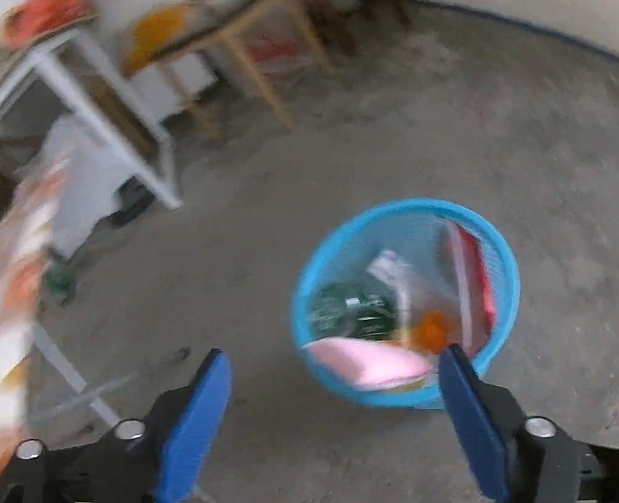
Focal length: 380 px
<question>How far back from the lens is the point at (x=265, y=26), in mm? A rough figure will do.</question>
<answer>~1304 mm</answer>
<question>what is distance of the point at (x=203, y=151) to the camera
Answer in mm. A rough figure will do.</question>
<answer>~1389 mm</answer>
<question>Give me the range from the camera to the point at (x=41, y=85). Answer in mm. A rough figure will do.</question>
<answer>~1703 mm</answer>
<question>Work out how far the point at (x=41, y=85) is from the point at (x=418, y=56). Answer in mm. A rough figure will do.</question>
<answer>~2105 mm</answer>
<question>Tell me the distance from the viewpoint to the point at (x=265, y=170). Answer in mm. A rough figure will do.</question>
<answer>~1082 mm</answer>
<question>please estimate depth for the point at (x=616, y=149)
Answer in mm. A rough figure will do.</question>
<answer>~563 mm</answer>
